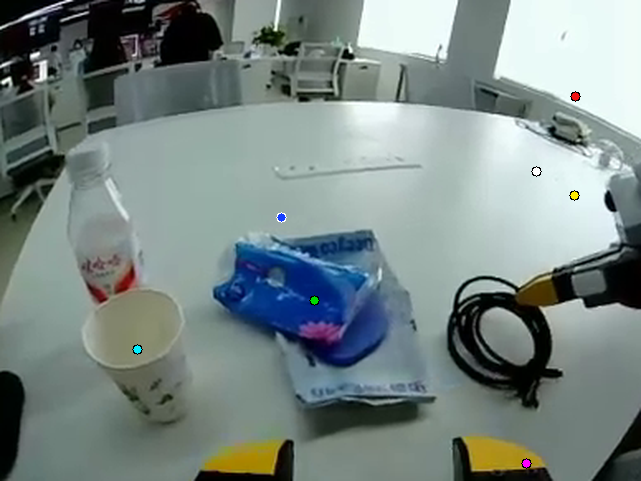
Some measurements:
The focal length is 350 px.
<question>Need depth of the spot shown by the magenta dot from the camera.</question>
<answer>71mm from the camera.</answer>
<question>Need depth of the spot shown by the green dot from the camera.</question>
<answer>The camera is 296mm from the spot shown by the green dot.</answer>
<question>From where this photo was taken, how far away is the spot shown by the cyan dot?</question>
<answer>The camera is 223mm from the spot shown by the cyan dot.</answer>
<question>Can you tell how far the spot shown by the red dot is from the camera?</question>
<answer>Its depth is about 1930mm.</answer>
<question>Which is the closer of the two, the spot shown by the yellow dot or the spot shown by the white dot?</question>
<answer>The spot shown by the yellow dot, I think.</answer>
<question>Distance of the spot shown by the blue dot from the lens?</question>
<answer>Approximately 463mm.</answer>
